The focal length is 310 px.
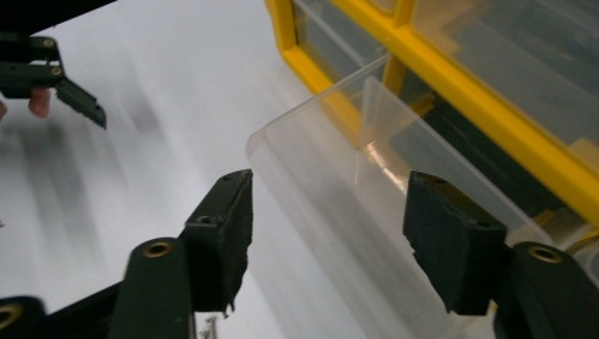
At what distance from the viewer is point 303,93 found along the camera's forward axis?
0.294 metres

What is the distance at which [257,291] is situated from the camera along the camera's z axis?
21.7 centimetres

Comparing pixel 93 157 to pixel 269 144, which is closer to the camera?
pixel 269 144

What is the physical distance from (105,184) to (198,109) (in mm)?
106

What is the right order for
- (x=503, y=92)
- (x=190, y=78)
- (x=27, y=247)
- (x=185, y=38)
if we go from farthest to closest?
1. (x=185, y=38)
2. (x=190, y=78)
3. (x=27, y=247)
4. (x=503, y=92)

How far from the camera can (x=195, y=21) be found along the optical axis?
35.7cm

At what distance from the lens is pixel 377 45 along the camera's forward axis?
17.3 cm

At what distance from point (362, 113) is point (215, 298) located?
0.529 feet

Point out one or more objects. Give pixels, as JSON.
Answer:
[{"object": "clear drawer", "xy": [318, 149]}]

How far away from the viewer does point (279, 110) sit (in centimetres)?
28.8

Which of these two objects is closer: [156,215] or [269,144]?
[269,144]

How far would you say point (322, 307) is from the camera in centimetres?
20.9

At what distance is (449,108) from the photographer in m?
0.224

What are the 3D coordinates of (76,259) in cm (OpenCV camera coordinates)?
(-17.5, 7.1, 24.1)

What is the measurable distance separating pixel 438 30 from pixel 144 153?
25.3 cm

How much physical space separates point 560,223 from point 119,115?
355 millimetres

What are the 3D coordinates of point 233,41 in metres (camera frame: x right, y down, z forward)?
(-0.071, -0.140, 0.336)

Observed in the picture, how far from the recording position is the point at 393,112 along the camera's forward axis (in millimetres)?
168
